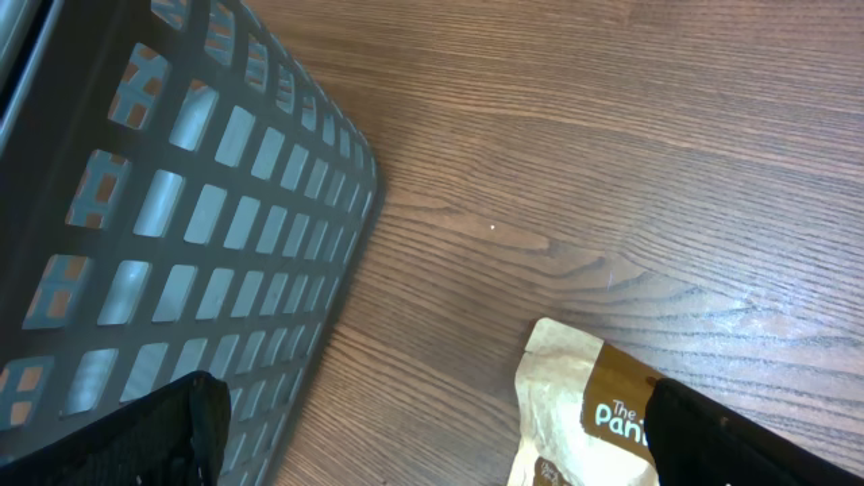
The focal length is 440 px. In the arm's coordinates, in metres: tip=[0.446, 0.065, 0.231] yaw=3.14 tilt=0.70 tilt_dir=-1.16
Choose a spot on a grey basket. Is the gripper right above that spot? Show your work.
Grey basket: pixel (193, 188)
Going straight down, the gripper lands at: (532, 349)
Error right in the image ≈ -0.114 m
Error up in the image ≈ 0.069 m
Image right, in the arm's axes = (cos(yaw), sin(yaw)) = (cos(3.14), sin(3.14)) = (-1.000, 0.002)
Image up, in the arm's axes = (-sin(yaw), cos(yaw)) = (-0.002, -1.000)
Move = error right × image right + error up × image up = -0.114 × (-1.000, 0.002) + 0.069 × (-0.002, -1.000) = (0.114, -0.069) m
New position = tip + move = (0.446, 0.065) + (0.114, -0.069) = (0.560, -0.004) m
Length of the move = √(0.114² + (-0.069)²) = 0.133 m
Lined up (within 0.02 m)? 0.133 ≥ 0.02, so no
